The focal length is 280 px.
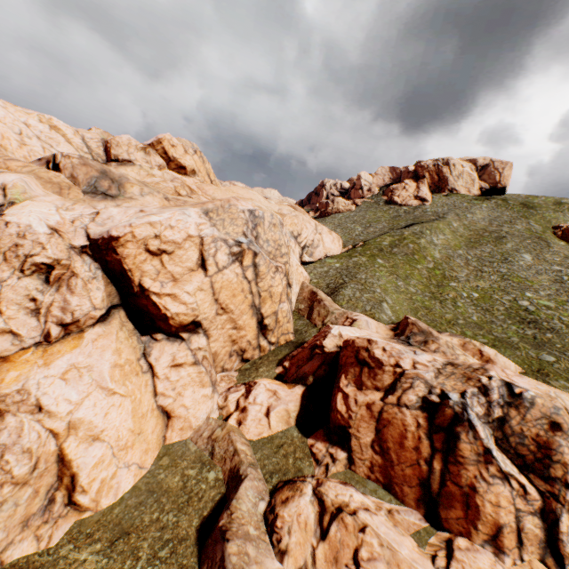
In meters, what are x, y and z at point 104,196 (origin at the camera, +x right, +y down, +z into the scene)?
(-17.16, -8.34, 27.11)

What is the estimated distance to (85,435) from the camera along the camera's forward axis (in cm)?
1606

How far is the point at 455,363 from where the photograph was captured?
19.7 meters

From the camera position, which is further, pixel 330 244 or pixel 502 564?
pixel 330 244

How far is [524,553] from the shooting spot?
517 inches

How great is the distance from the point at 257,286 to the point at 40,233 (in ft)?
53.6

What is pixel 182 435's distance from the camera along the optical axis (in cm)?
1989

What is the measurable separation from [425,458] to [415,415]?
2180 millimetres

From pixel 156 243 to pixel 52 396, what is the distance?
11.2m

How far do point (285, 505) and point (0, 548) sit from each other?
13039mm

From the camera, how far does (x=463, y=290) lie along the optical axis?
143 feet

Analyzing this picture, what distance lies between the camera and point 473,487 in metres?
14.4

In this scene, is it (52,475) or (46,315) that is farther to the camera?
(46,315)

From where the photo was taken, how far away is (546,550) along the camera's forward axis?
13.1 metres

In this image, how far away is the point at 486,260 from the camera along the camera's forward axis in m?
51.6

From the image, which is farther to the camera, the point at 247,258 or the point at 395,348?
the point at 247,258

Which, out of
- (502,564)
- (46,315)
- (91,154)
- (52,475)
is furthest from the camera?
(91,154)

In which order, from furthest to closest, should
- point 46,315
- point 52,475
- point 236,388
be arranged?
point 236,388
point 46,315
point 52,475

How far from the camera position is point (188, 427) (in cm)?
2027

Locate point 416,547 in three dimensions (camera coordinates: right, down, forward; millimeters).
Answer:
(6355, 12647, 13695)

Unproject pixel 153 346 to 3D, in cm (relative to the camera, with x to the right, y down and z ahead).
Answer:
(-1013, 477, 2197)

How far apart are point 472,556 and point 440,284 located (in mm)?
37971

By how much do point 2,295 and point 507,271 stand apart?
62.6 m
